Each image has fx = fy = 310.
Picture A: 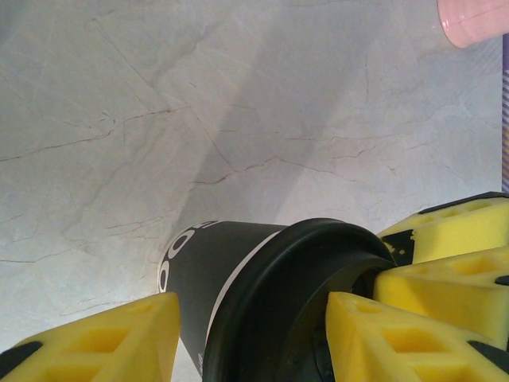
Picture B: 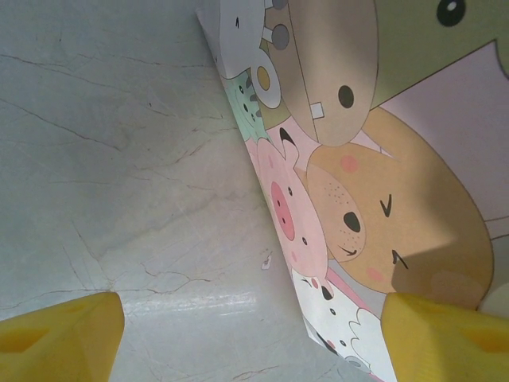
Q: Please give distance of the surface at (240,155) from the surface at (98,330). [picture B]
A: Estimated: 115 mm.
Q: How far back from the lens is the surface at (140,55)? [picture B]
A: 145 mm from the camera.
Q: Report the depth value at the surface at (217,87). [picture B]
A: That's 165 mm.
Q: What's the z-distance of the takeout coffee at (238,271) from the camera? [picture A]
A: About 100 mm.
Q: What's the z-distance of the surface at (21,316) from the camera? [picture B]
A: Estimated at 73 mm.
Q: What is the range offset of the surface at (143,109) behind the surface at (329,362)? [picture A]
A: 83 mm.
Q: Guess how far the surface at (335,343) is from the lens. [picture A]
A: Around 84 mm.
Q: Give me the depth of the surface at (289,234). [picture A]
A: About 100 mm from the camera.
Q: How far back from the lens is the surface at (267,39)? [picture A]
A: It's 219 mm away.
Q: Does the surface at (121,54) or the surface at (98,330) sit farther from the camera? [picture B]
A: Looks like the surface at (121,54).
